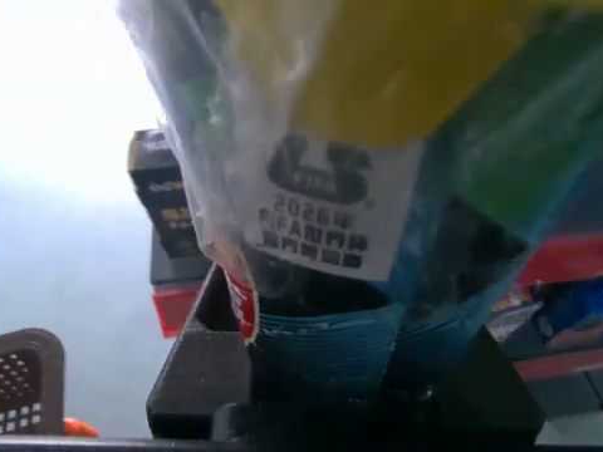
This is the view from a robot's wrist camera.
depth of point (52, 358)
Measure in mm. 339 millimeters
Quick sanity check: point (163, 181) more than 600 millimeters out from the camera? Nope
Camera distance of point (173, 275) in mm? 316 millimeters
How distant is point (173, 275) from point (138, 148) in mm? 107 millimeters
Quick one: depth of point (138, 148) in mm? 254 millimeters
What's the distance to point (10, 350) from the camera position in mm? 342 millimeters
